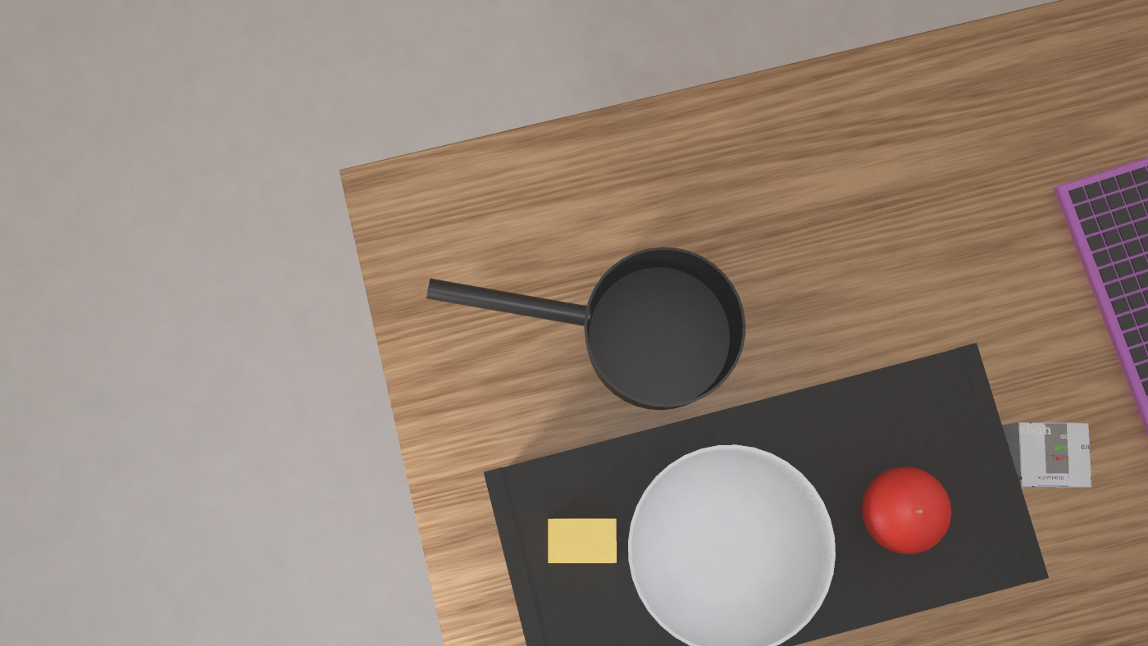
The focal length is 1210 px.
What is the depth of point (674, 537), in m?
1.08
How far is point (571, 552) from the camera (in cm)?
106.9
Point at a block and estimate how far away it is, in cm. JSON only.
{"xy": [581, 540], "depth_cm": 107.1}
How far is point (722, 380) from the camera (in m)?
1.26
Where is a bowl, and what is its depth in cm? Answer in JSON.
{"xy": [731, 548], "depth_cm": 108.5}
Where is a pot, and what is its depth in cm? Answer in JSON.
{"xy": [642, 325], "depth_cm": 136.0}
